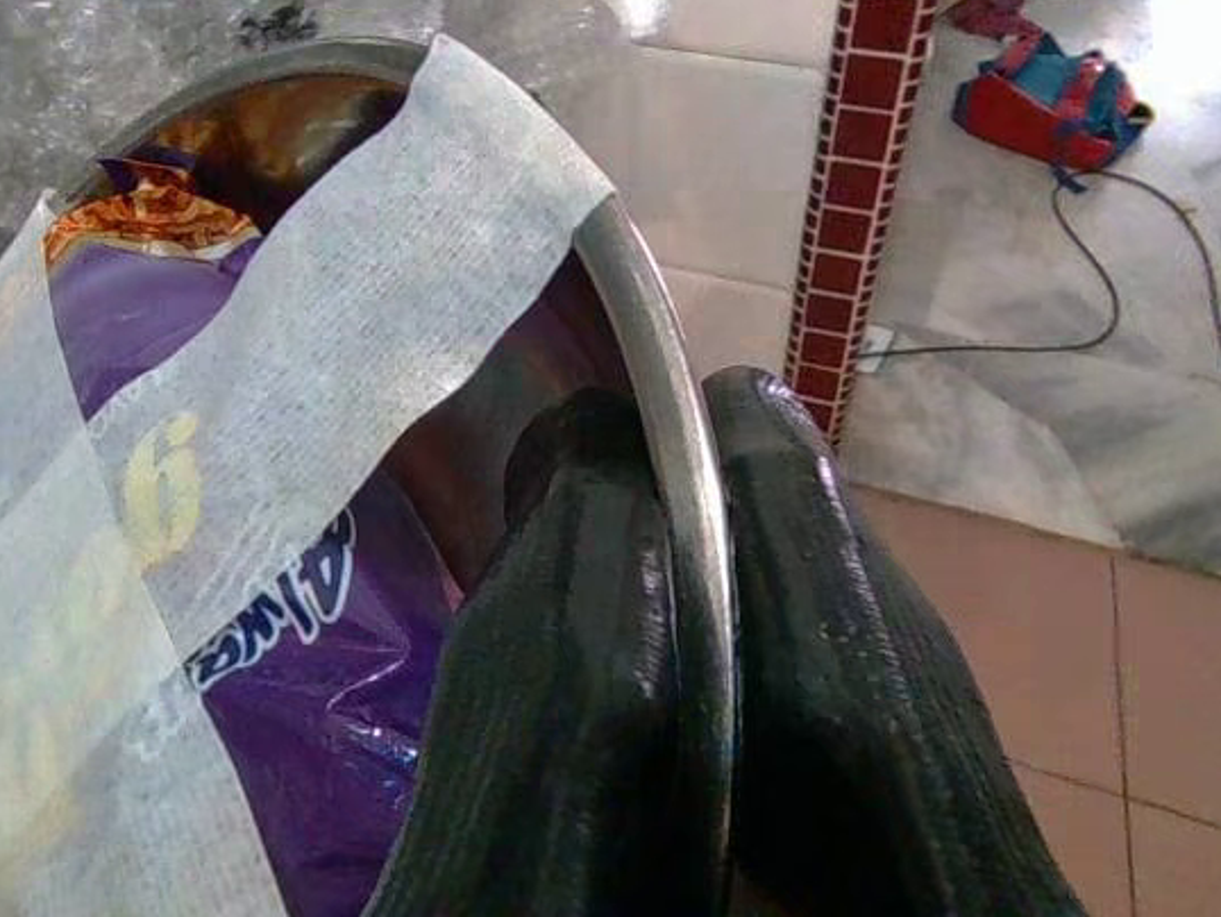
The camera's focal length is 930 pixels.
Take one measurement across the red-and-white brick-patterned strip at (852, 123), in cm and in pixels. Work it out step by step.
Physical span: about 7.1 cm
Endpoints: (821, 117), (906, 134)
Span in pixels = sqrt((906 - 821)^2 + (134 - 117)^2) = 87 px
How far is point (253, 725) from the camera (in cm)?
9.6
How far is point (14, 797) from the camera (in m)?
0.11
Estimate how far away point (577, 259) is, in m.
0.09
